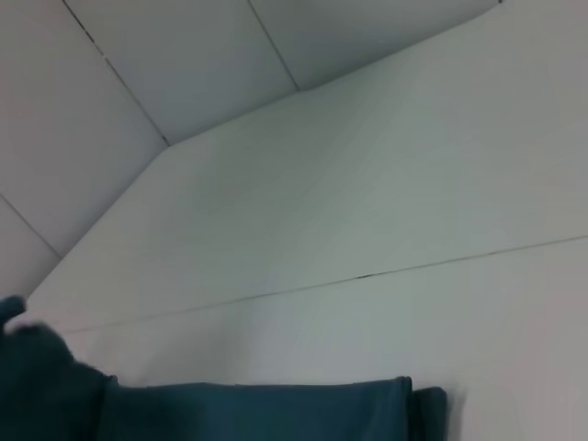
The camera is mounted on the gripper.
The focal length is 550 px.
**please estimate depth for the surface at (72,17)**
about 115 cm

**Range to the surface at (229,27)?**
about 105 cm

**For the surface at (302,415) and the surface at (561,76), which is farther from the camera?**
the surface at (561,76)

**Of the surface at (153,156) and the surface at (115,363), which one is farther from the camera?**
the surface at (153,156)

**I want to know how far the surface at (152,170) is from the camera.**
about 122 cm

